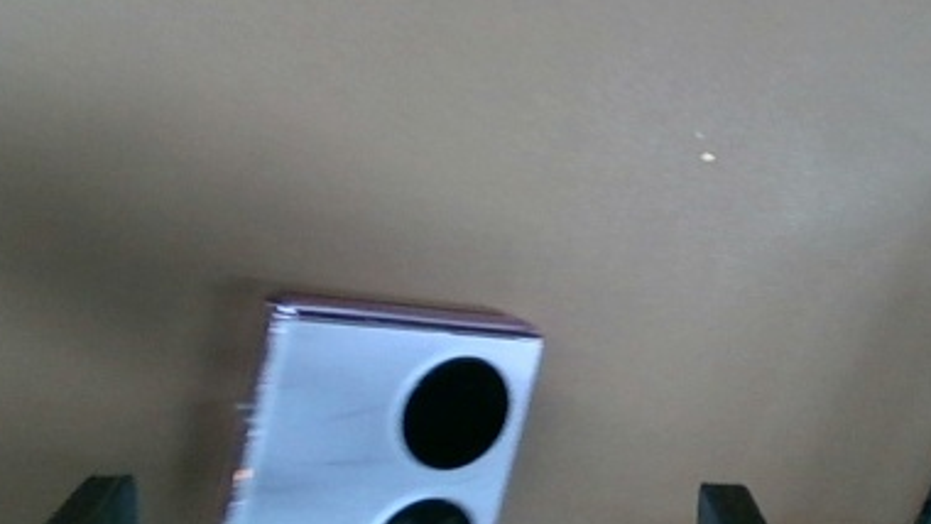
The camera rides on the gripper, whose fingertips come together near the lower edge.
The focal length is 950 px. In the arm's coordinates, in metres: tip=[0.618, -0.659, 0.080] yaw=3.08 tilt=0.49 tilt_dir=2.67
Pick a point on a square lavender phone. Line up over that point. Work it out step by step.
Square lavender phone: pixel (388, 407)
Spot straight below the gripper: (311, 341)
Error right in the picture ≈ 0.017 m
Error up in the picture ≈ -0.022 m
Picture right, in the arm's axes = (cos(yaw), sin(yaw)) = (cos(3.08), sin(3.08)) = (-0.998, 0.062)
Picture up, in the arm's axes = (-sin(yaw), cos(yaw)) = (-0.062, -0.998)
Move = error right × picture right + error up × picture up = 0.017 × (-0.998, 0.062) + (-0.022) × (-0.062, -0.998) = (-0.016, 0.023) m
Target = tip + move = (0.618, -0.659) + (-0.016, 0.023) = (0.602, -0.636) m
Length of the move = √((-0.016)² + 0.023²) = 0.028 m
Lined up to begin with (within 0.02 m)? 0.028 ≥ 0.02, so no
